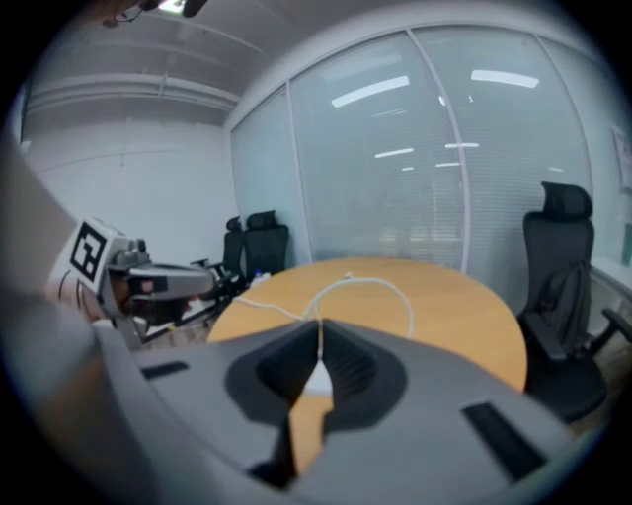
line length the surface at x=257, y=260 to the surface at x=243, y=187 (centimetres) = 93
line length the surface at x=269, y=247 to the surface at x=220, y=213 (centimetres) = 105
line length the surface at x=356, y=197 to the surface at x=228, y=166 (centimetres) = 180
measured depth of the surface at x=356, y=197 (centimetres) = 91
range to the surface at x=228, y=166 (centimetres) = 165
